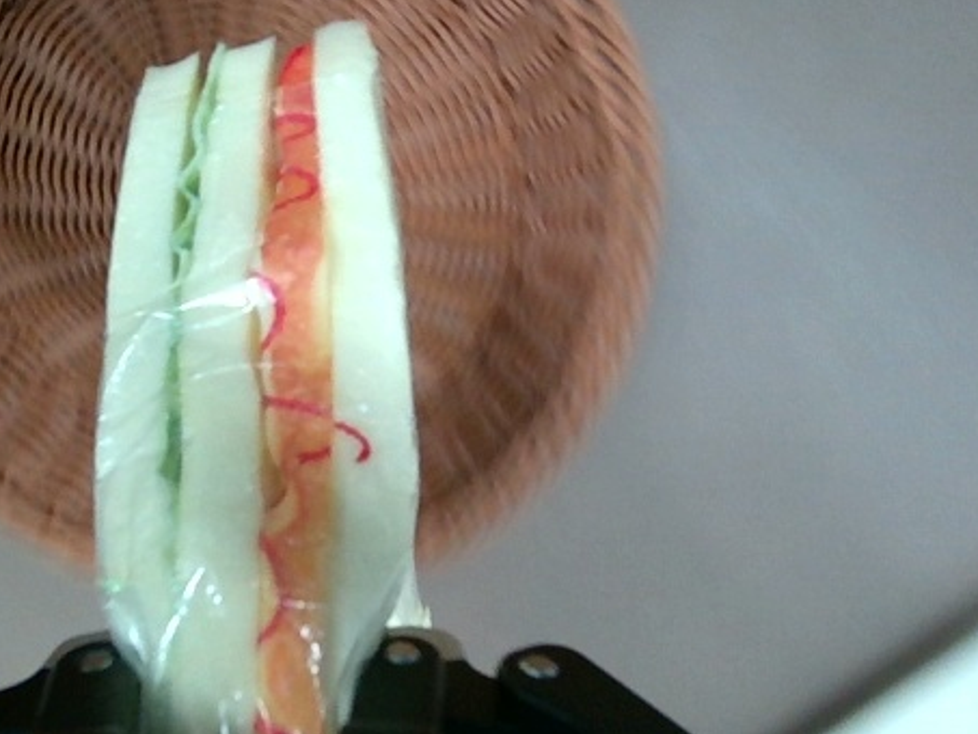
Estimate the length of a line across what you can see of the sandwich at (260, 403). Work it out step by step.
Real size ≈ 4.5 cm
Edge pixels: (100, 410), (411, 397)
Size in the image = sqrt((411 - 100)^2 + (410 - 397)^2) = 311 px
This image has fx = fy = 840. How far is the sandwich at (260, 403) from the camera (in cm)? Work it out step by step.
Depth = focal length * real size / size in the image = 840 * 4.5 / 311 = 12.2 cm
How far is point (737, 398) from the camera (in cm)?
35.2
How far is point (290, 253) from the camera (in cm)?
12.9
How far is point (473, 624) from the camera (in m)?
0.381
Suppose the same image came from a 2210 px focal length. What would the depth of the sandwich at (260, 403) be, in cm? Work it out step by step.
Depth = focal length * real size / size in the image = 2210 * 4.5 / 311 = 32.0 cm
